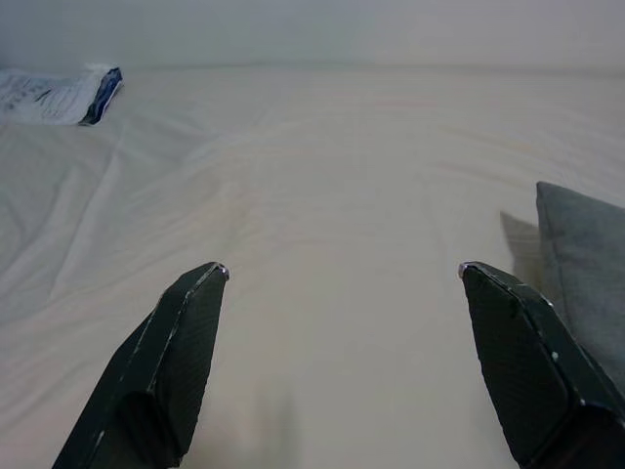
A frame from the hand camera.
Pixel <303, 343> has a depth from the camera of 43.1 centimetres.
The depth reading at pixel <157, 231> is 56.0 centimetres.
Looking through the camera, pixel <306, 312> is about 45.7 centimetres away.
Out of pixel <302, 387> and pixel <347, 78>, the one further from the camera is pixel <347, 78>.
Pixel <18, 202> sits 65.3 centimetres from the camera.
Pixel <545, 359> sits 7.2 centimetres from the camera.
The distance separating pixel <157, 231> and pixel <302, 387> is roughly 30.6 centimetres.
